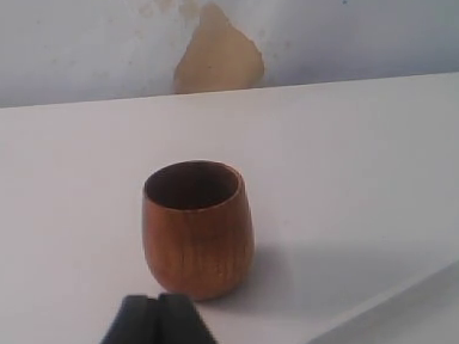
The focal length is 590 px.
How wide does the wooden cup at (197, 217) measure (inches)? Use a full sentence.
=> The wooden cup at (197, 217) is approximately 3 in in width.
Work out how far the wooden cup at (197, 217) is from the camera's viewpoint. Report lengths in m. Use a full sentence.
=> In camera coordinates, the wooden cup at (197, 217) has a depth of 0.36 m.
